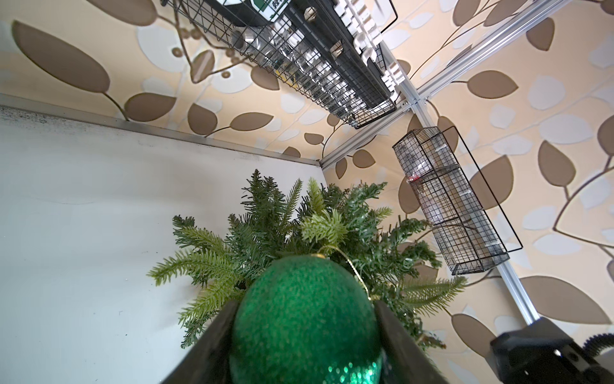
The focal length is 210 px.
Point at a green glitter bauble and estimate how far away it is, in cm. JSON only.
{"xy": [305, 333], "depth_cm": 6.6}
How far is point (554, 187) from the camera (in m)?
0.520
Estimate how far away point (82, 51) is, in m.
0.317
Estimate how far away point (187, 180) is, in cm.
47.2
